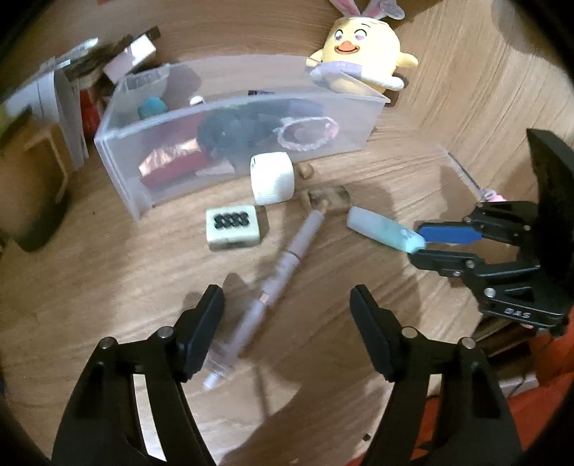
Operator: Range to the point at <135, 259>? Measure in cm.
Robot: 12.9 cm
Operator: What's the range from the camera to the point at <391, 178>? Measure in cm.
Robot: 22.3 cm
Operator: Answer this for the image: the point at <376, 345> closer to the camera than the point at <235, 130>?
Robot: yes
